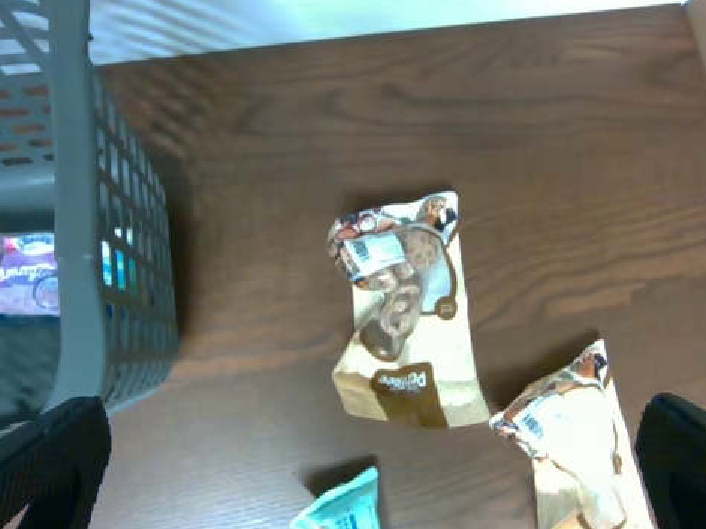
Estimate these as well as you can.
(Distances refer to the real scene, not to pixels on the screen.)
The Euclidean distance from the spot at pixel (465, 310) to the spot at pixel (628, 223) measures 211mm.
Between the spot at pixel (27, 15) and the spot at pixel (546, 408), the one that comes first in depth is the spot at pixel (27, 15).
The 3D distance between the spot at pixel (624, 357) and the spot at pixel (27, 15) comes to 573mm.
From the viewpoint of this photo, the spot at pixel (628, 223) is 516mm away.
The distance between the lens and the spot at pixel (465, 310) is 489mm.
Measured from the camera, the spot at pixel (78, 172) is 222mm away.
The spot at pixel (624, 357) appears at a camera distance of 486mm.
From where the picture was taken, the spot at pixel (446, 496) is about 455mm away.
